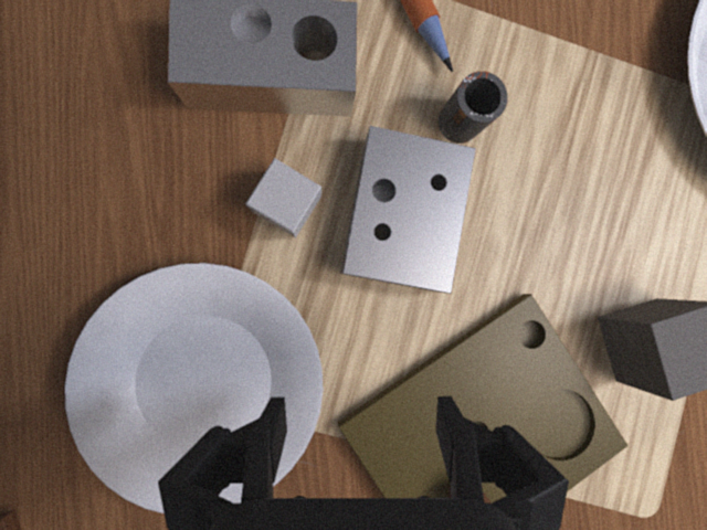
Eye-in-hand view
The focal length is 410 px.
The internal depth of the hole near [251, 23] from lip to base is 1.1 centimeters.
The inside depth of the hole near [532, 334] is 0.9 centimeters.
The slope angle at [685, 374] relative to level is 0 degrees.
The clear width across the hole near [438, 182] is 1.1 centimeters.
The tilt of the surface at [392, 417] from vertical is 90 degrees.
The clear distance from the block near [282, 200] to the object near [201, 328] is 3.4 centimeters.
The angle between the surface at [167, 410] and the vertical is 90 degrees.
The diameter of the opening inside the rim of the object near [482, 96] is 2.3 centimeters.
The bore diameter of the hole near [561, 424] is 4.7 centimeters.
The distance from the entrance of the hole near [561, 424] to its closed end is 0.5 centimeters.
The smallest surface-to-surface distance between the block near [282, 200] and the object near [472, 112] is 9.4 centimeters.
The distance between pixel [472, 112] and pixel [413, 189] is 5.6 centimeters.
